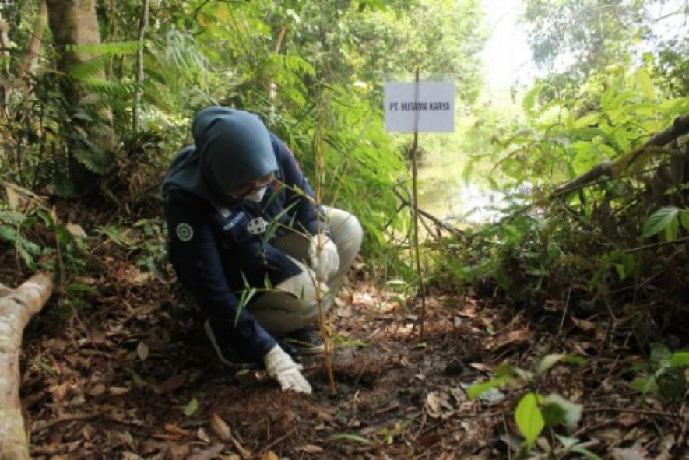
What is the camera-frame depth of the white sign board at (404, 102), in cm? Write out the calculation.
Edges: (383, 106), (454, 106)
Physical size across the view ~ 29.8 cm
Size in the image = 454 - 383 = 71 px
Focal length ~ 500 px
Depth = focal length * physical size / size in the image = 500 * 29.8 / 71 = 209.9 cm
